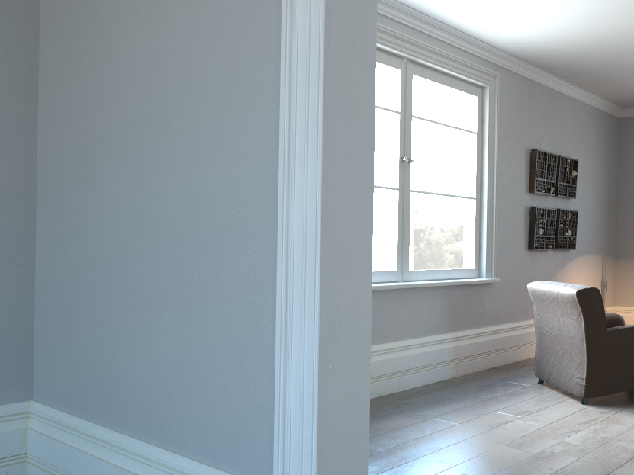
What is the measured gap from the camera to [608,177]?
7.99 metres

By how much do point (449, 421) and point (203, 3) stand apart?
2871 millimetres

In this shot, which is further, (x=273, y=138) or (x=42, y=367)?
(x=42, y=367)

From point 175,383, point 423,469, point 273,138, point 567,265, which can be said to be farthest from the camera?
point 567,265

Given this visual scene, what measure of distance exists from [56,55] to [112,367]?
4.31 feet

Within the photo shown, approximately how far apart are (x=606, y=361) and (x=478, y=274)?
5.05 ft

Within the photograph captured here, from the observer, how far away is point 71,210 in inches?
107

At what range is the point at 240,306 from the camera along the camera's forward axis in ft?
6.60

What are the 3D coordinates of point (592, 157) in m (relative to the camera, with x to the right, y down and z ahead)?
(3.10, -0.90, 7.62)

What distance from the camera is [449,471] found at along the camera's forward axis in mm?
3130

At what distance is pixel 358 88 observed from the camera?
1.90 meters

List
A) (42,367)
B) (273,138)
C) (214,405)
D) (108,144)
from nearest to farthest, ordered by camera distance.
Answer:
(273,138), (214,405), (108,144), (42,367)

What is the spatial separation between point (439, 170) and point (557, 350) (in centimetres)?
2167

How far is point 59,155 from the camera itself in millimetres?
2787

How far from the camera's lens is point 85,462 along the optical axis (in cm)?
252

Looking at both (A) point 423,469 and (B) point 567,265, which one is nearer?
(A) point 423,469

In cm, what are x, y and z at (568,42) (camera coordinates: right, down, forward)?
(206, -160, 556)

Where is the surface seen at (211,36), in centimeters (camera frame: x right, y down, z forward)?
(-33, -63, 213)

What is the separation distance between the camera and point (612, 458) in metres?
3.37

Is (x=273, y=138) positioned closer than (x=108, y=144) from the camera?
Yes

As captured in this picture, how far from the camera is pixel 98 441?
2.49 metres

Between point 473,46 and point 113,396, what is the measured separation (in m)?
4.29

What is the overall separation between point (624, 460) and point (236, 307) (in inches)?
93.8
